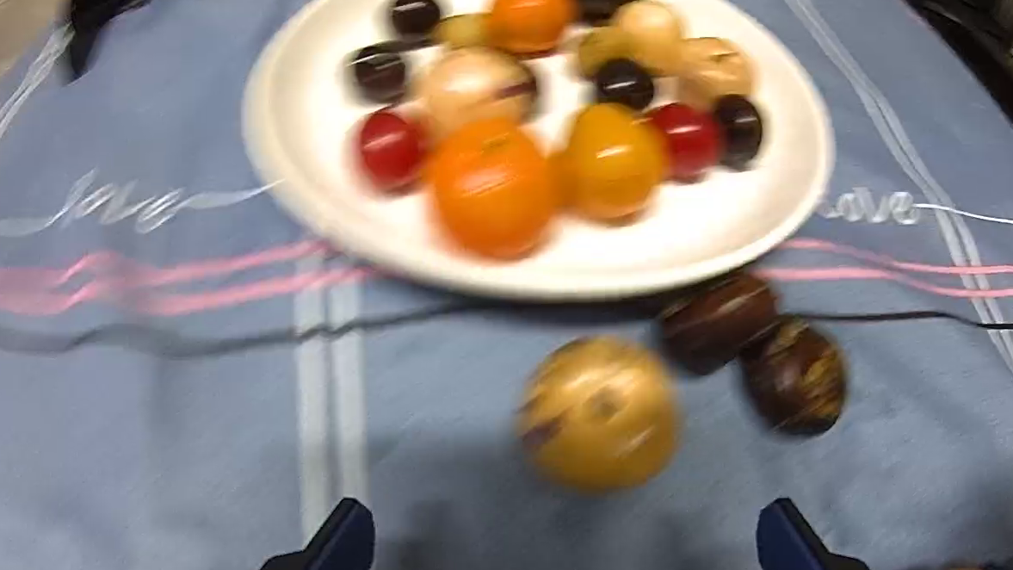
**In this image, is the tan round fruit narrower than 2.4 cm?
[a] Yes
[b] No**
[b]

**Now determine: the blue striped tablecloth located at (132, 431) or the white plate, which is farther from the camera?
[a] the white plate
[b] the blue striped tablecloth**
[a]

